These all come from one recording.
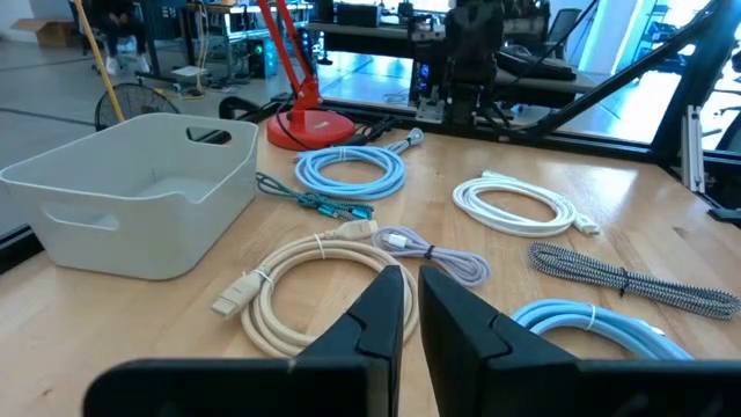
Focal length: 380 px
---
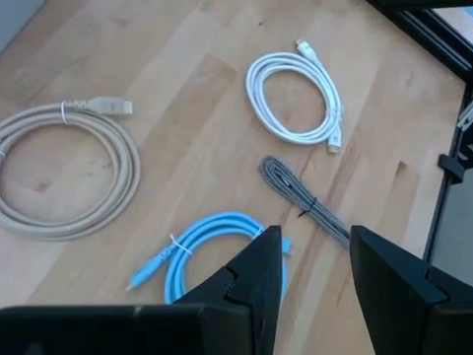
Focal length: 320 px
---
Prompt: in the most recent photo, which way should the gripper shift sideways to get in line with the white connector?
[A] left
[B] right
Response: A

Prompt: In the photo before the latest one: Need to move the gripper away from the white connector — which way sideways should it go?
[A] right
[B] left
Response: A

